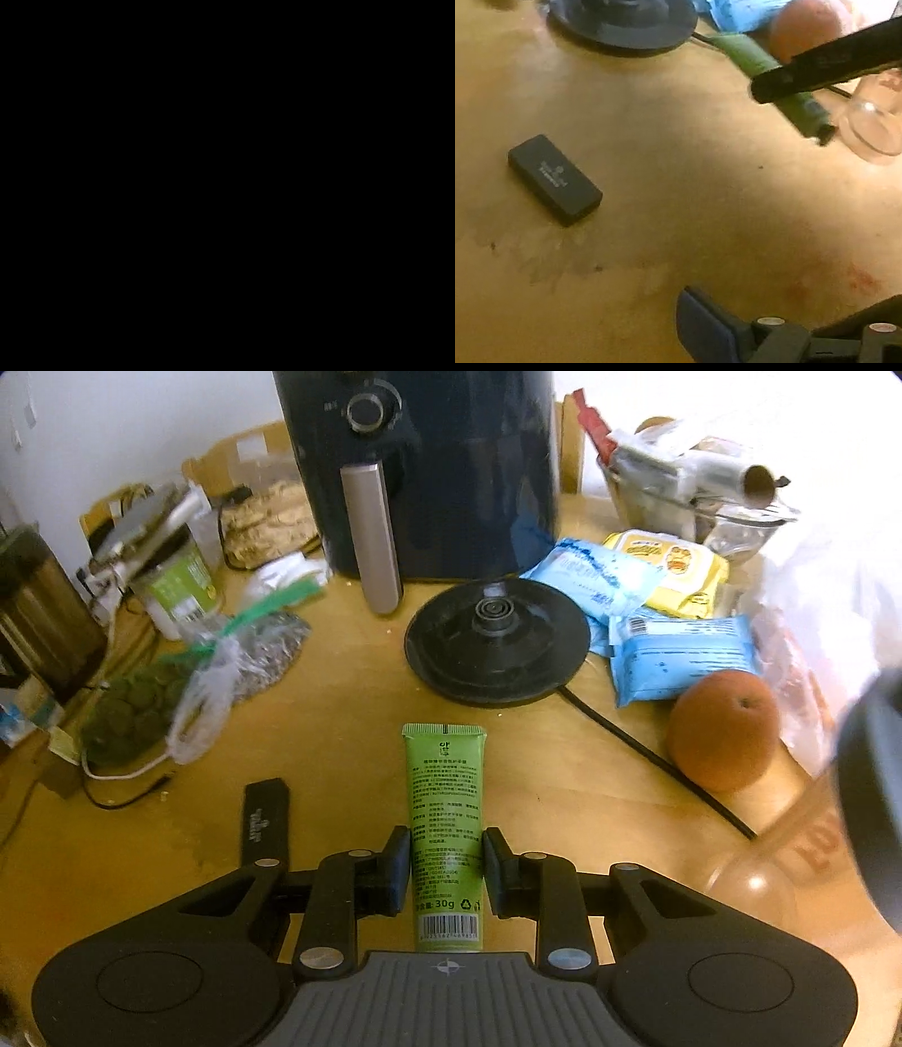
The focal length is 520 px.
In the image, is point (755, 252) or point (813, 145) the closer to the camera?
point (755, 252)

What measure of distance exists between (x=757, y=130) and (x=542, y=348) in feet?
0.885

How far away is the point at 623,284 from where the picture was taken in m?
0.329

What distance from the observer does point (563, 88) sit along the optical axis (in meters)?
0.426

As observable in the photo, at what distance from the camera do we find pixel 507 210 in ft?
1.107

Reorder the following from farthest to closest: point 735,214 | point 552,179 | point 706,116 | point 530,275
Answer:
1. point 706,116
2. point 735,214
3. point 552,179
4. point 530,275

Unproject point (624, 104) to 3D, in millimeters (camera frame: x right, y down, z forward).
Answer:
(-45, -65, 431)

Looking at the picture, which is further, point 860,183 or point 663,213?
point 860,183

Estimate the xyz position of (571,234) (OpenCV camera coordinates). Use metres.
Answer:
(-0.072, 0.036, 0.341)

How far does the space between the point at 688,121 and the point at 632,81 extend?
0.211 ft

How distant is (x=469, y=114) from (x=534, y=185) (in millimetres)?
95

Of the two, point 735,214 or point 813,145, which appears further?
point 813,145

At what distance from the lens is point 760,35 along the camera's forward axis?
1.804 feet

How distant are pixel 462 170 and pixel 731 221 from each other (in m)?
0.203

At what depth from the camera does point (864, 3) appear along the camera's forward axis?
56.4 centimetres

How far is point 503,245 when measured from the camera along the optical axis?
321mm

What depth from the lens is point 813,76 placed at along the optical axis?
25.4 centimetres

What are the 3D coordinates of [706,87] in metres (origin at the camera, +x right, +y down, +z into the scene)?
(0.028, -0.086, 0.473)

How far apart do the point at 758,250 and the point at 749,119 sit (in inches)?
5.41

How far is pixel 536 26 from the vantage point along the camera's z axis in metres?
0.471

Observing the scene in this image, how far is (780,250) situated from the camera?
382mm

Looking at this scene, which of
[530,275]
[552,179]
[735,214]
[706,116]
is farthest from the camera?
[706,116]

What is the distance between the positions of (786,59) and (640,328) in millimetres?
325
